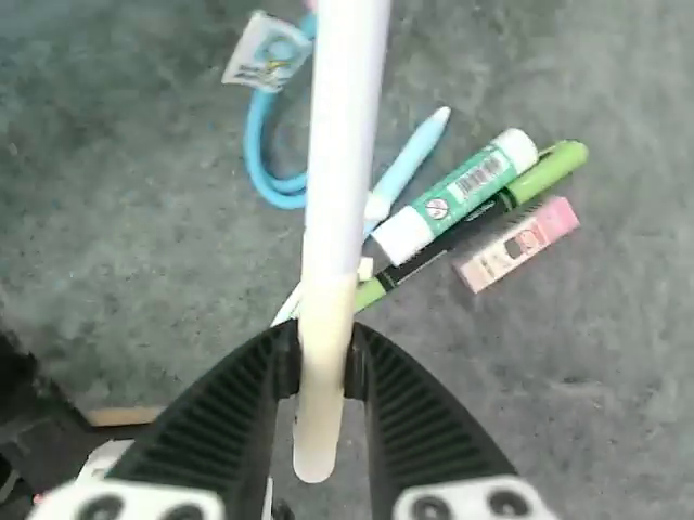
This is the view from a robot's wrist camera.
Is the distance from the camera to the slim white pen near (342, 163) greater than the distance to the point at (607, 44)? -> No
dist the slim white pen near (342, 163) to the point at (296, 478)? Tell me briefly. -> Close to 197 mm.
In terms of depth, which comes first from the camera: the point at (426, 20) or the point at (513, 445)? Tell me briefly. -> Going with the point at (426, 20).
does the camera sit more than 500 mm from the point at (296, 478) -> No
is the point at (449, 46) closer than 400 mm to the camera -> Yes
